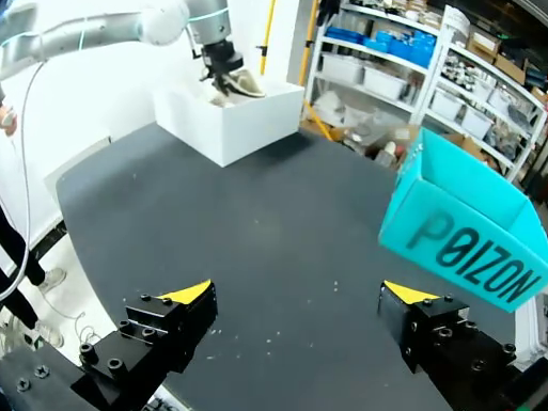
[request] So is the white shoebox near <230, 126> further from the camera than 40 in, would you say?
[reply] no
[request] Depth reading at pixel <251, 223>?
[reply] roughly 15.5 in
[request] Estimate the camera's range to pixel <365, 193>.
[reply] roughly 19.0 in
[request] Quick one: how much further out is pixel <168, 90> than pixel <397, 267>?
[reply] roughly 6.4 in
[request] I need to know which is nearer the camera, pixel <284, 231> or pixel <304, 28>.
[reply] pixel <284, 231>
